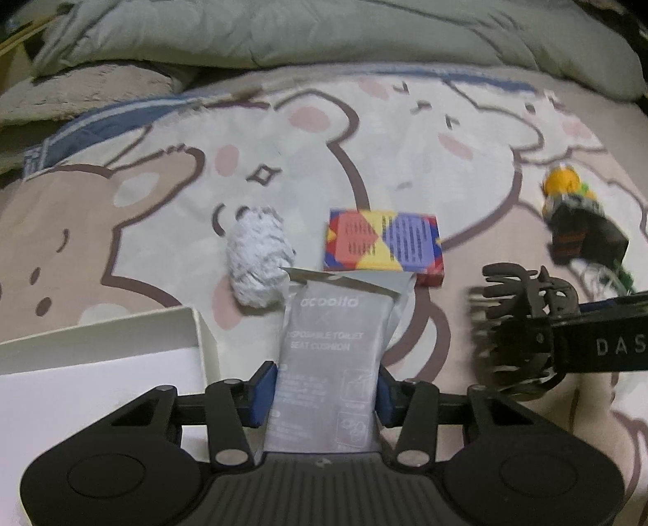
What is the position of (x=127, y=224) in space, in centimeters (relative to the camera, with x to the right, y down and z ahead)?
(-20.5, -4.6, 27.6)

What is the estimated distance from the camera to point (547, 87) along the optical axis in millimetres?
506

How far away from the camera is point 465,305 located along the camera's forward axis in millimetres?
215

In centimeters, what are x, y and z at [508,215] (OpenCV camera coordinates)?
(18.3, -5.2, 26.6)

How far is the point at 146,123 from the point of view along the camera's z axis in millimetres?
361

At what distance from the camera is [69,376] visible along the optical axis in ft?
0.581

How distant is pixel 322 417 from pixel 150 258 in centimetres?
22.3

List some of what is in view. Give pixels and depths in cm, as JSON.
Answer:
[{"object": "grey duvet", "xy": [323, 33], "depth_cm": 44.9}, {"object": "grey toilet seat cushion packet", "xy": [332, 358], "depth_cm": 13.3}, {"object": "white crumpled yarn ball", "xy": [259, 255], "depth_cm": 20.8}, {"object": "colourful card box", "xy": [383, 245], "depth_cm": 23.0}, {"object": "open white box", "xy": [96, 362], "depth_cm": 18.8}]

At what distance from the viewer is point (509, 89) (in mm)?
421

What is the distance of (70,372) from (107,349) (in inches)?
2.22

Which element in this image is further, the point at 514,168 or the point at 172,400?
the point at 514,168

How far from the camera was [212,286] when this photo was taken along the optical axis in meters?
0.237

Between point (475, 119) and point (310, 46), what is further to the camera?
point (310, 46)

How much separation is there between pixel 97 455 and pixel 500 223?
1.043 ft

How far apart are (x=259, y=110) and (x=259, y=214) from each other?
194 mm

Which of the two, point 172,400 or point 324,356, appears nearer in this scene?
point 172,400

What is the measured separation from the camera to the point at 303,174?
11.72 inches

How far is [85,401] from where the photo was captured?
0.551 ft
